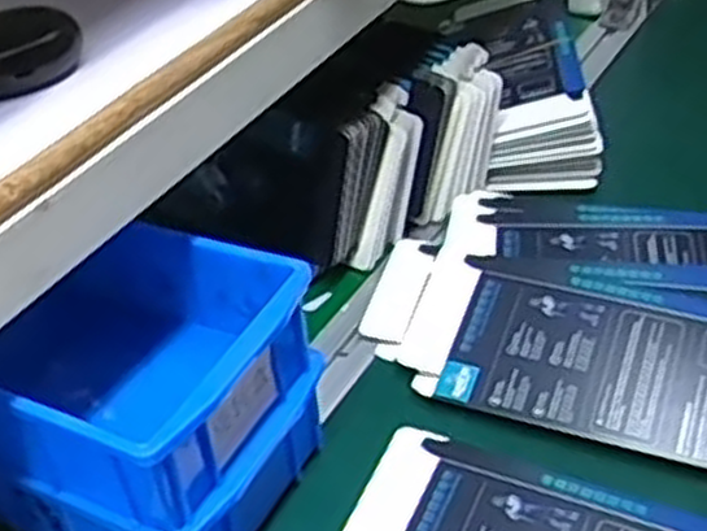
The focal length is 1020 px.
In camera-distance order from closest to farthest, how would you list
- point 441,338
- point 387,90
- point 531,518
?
point 531,518, point 441,338, point 387,90

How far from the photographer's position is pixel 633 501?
0.528 meters

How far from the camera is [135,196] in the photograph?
0.486 m

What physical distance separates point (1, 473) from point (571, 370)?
309mm

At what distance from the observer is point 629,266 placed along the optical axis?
633 mm

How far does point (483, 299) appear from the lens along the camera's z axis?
62.4cm

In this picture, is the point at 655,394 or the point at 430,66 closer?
the point at 655,394

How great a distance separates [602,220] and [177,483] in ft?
1.151

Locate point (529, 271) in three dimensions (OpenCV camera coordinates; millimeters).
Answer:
(111, 4, 641)

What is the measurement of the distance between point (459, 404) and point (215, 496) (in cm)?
16.8

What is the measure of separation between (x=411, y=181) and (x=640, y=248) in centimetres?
15.9

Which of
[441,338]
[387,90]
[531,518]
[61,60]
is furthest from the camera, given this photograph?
[387,90]

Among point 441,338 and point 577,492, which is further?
point 441,338

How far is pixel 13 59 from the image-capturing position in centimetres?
44.2

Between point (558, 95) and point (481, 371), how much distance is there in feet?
0.827

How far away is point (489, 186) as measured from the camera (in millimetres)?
736

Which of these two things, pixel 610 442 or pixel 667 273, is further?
pixel 667 273

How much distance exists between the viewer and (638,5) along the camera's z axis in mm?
922

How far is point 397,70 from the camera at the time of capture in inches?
27.76

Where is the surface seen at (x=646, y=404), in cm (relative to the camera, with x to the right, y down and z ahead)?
(16.2, 7.6, 56.3)

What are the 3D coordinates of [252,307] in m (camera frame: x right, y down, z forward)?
(-0.053, 0.022, 0.543)

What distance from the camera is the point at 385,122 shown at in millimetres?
670

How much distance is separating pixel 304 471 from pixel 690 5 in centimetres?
61.8
